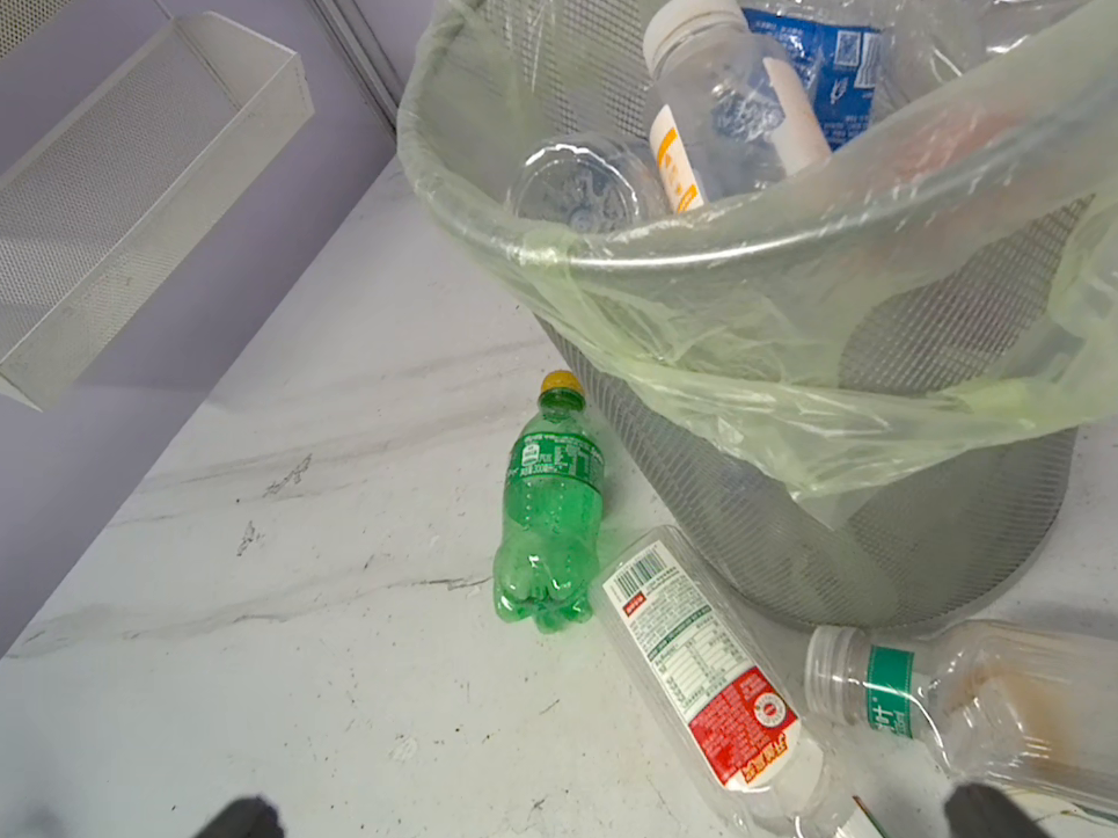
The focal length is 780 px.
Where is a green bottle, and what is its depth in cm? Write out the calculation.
Location: (552, 489)
Opposite edges: (504, 495), (603, 507)
Span in the image = sqrt((603 - 504)**2 + (507 - 495)**2) = 100 px
Real span ~ 5.9 cm
Distance = focal length * real span / span in the image = 780 * 5.9 / 100 = 46.0 cm
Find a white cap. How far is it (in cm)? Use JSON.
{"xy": [699, 7], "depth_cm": 28.9}
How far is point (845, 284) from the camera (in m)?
0.183
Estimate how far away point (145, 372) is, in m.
0.740
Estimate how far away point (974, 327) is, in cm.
19.8
